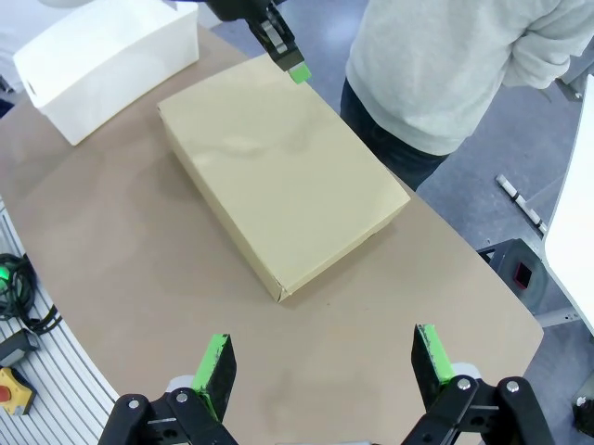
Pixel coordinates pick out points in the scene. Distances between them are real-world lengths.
the spot at (35,198) ↔ the spot at (375,224) distance: 61.1 cm
depth of the spot at (354,430): 44.1 cm
the spot at (261,362) z distance from camera: 46.6 cm
estimated 3D distance, the spot at (380,430) to the spot at (261,362): 21.4 cm
